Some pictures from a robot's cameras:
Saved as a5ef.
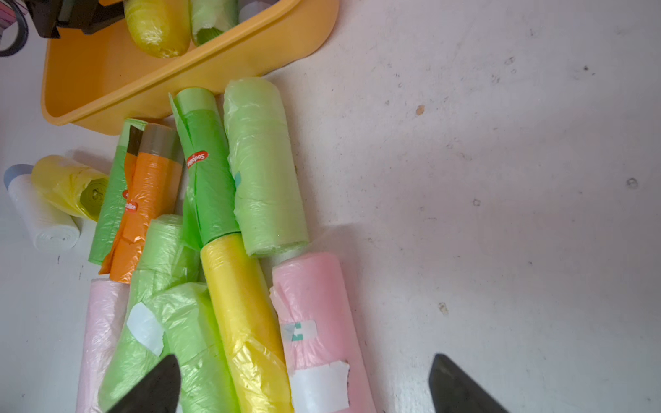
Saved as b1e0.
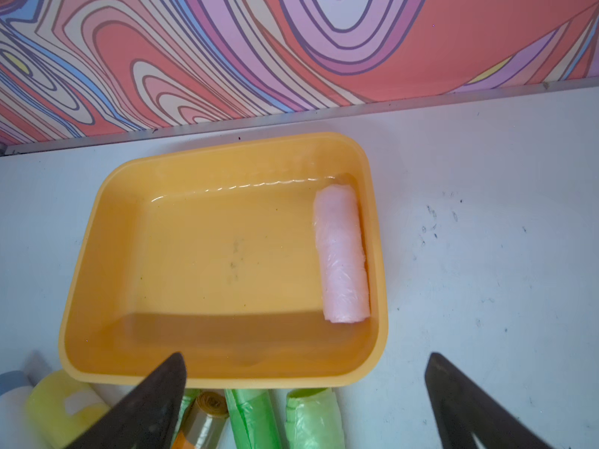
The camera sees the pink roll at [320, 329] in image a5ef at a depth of 18.0 cm.
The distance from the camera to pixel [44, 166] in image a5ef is 32.4 cm.
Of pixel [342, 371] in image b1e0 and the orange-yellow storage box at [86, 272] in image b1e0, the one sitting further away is the orange-yellow storage box at [86, 272] in image b1e0.
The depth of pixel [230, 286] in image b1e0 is 33.6 cm.
